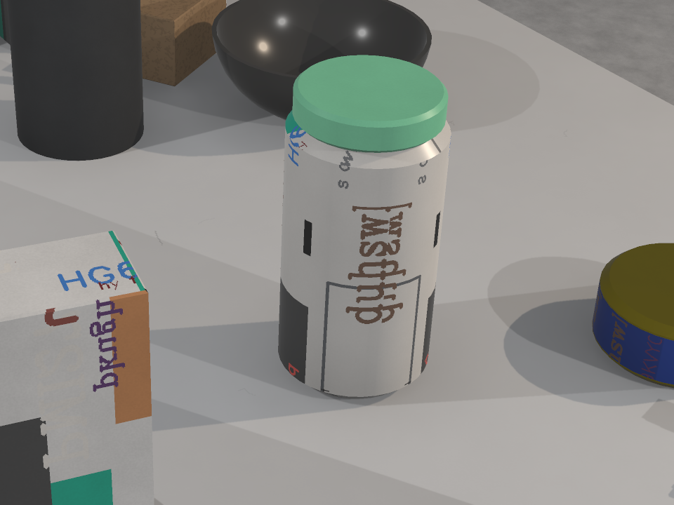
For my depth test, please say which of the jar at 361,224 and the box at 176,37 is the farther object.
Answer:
box
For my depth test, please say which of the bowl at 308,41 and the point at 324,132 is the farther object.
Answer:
bowl at 308,41
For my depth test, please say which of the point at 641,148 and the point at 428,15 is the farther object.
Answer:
point at 428,15
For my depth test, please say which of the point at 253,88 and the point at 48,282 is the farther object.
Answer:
point at 253,88
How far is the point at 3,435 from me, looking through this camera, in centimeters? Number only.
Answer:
46.2
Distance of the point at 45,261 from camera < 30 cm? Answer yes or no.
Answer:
no
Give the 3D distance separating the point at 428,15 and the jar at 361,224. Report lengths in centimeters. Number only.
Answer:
46.9
